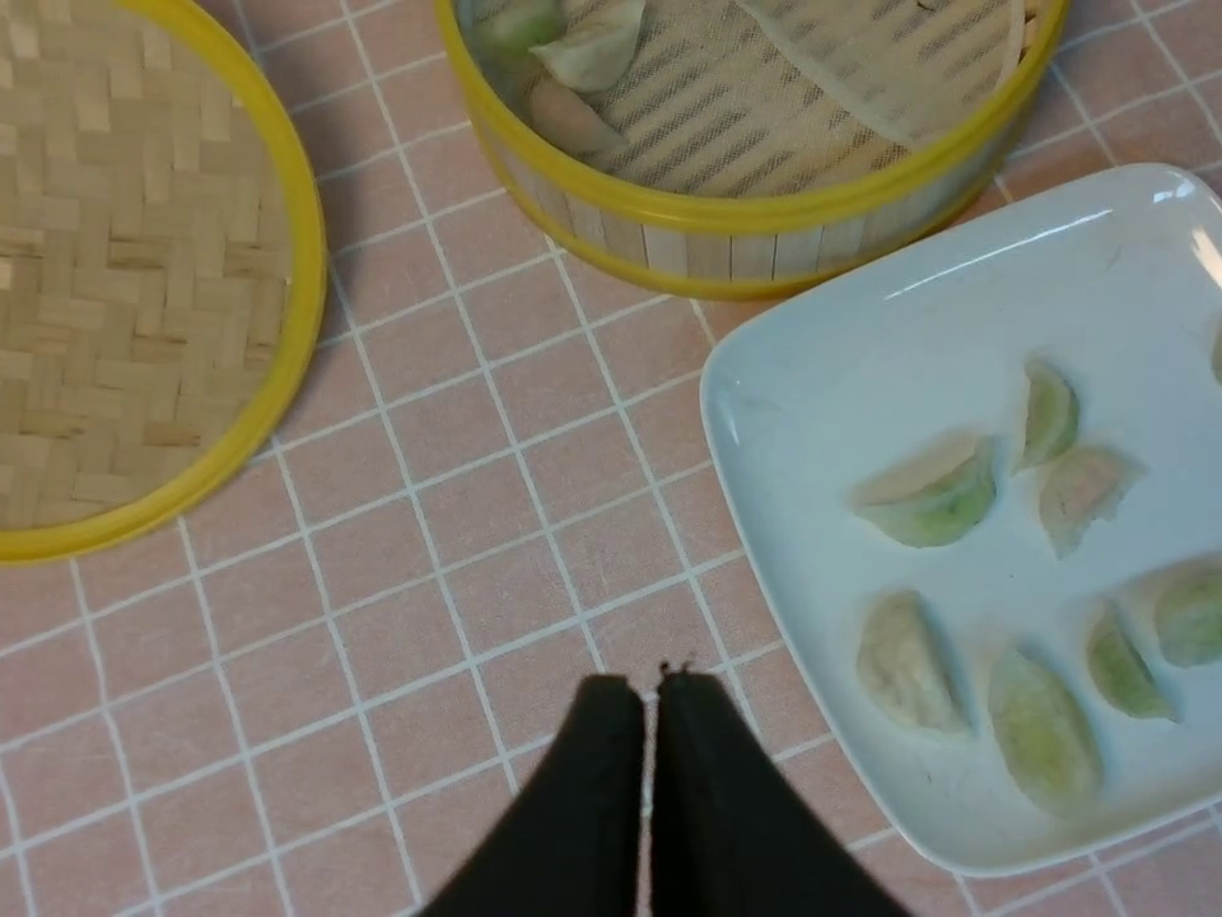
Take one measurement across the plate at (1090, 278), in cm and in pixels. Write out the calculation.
Actual span: about 24.0 cm
Opposite edges: (947, 232), (1211, 801)
Span in pixels = sqrt((1211 - 947)^2 + (801 - 232)^2) = 627 px
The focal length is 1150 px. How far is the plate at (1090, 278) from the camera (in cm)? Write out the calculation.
Depth = focal length * actual span / span in pixels = 1150 * 24.0 / 627 = 44.0 cm
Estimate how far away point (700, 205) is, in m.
0.435
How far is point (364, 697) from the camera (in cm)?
46.1
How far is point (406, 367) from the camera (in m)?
0.502
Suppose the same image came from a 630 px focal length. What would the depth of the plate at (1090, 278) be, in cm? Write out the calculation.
Depth = focal length * actual span / span in pixels = 630 * 24.0 / 627 = 24.1 cm
